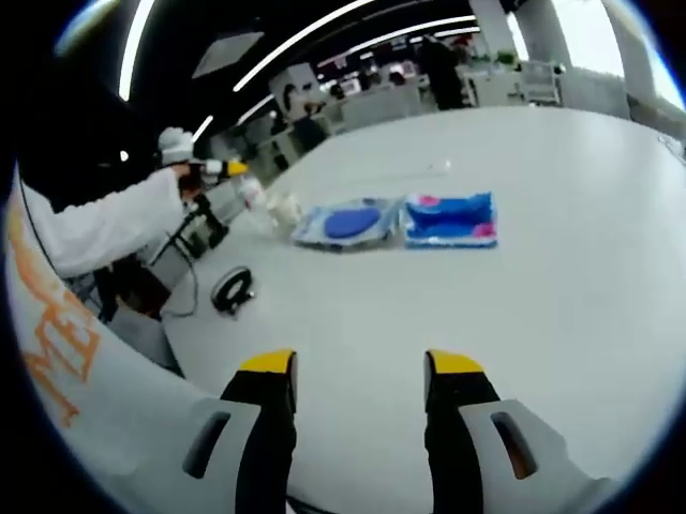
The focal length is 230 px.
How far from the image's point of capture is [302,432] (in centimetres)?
17.4

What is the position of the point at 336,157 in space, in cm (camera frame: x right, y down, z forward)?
(-6.9, -34.2, 78.3)

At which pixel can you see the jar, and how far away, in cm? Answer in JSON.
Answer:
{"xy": [254, 191], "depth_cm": 44.0}

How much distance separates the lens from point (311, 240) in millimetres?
402

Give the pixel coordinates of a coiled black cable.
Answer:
[232, 289]

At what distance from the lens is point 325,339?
0.254 metres

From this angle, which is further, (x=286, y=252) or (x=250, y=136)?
(x=250, y=136)

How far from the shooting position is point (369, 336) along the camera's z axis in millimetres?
235

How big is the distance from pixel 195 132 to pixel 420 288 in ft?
18.578

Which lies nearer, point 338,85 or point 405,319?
point 405,319

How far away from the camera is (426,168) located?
45.6 centimetres

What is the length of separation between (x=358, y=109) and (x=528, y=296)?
3.954 ft

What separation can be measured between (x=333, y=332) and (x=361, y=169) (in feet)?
1.527

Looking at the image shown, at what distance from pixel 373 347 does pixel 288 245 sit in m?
0.295

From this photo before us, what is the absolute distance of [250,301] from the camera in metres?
0.366

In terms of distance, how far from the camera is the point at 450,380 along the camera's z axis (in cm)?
7.4

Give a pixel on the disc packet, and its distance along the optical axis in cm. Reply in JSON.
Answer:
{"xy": [345, 224], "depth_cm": 39.3}

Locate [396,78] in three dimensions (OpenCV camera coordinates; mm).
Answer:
(523, -2194, 2241)

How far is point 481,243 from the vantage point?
9.94 inches

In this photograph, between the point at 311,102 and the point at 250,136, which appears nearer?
the point at 311,102
